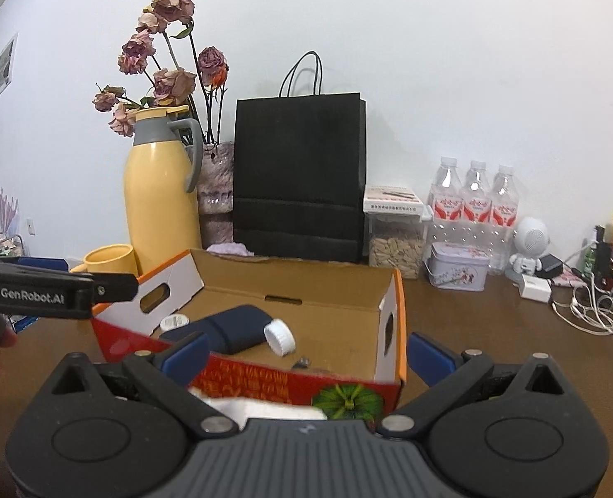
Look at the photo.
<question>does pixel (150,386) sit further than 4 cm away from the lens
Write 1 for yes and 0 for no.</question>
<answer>1</answer>
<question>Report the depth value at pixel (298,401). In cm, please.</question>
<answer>23.0 cm</answer>
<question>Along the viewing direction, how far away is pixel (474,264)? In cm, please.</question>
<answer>47.8 cm</answer>
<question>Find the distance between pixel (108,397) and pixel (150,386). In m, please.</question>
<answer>0.013 m</answer>
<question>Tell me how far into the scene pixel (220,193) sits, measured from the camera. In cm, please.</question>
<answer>60.4 cm</answer>
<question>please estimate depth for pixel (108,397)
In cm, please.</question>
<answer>5.5 cm</answer>
